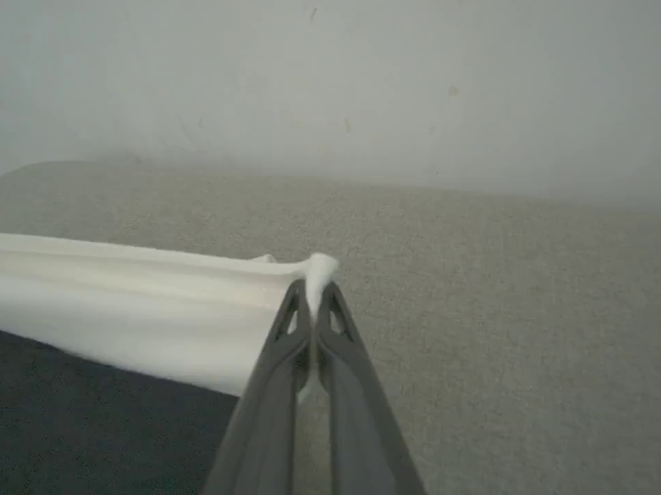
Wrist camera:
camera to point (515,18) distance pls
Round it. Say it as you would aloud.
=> thirteen inches
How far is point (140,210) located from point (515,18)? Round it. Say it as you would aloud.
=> seventeen inches
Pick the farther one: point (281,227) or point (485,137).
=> point (485,137)
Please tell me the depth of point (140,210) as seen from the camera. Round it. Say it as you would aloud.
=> fourteen inches
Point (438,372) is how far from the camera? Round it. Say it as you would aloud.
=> eight inches
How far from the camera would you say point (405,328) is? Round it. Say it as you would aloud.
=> nine inches
